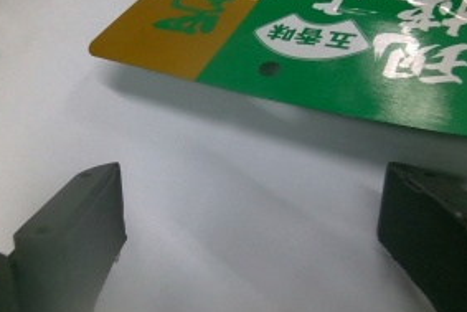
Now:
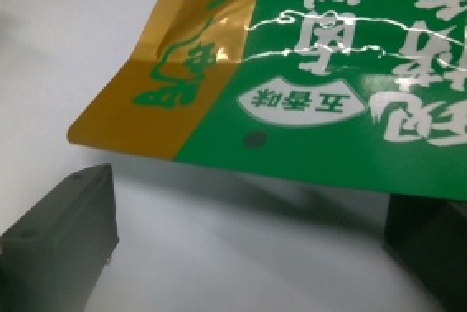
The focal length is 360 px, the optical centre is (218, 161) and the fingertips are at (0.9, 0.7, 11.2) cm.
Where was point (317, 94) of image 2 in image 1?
[328, 32]
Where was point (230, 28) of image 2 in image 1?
out of view
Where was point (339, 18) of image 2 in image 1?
out of view
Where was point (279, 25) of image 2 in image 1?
out of view
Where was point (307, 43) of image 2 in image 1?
out of view
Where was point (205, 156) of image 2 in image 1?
[223, 79]
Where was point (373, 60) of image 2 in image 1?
[381, 4]
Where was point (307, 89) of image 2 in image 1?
[319, 27]
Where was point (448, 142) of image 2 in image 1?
[435, 80]
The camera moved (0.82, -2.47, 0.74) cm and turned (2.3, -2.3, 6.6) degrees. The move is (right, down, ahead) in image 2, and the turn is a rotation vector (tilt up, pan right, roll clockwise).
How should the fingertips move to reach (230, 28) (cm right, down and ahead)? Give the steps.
Same point in image 1: out of view, so can't triangulate
Estimated depth ≈ 14.3 cm
Right of the camera = (x - centre x) × depth / focal length = (230 - 218) × 14.3 / 360 = 0.5 cm
Down from the camera = (y - centre y) × depth / focal length = (28 - 161) × 14.3 / 360 = -5.3 cm
Offset = (right, down, depth) - fingertips = (0.5, -5.3, 14.3) - (0.9, 0.7, 11.2) = (-0.4, -6.0, 3.1) cm
Between the fingers? no
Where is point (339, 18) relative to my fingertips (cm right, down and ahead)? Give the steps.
Same point in image 1: out of view, so can't triangulate
Estimated depth ≈ 12.3 cm
Right of the camera = (x - centre x) × depth / focal length = (339 - 218) × 12.3 / 360 = 4.1 cm
Down from the camera = (y - centre y) × depth / focal length = (18 - 161) × 12.3 / 360 = -4.9 cm
Offset = (right, down, depth) - fingertips = (4.1, -4.9, 12.3) - (0.9, 0.7, 11.2) = (3.2, -5.6, 1.1) cm
Between the fingers? no
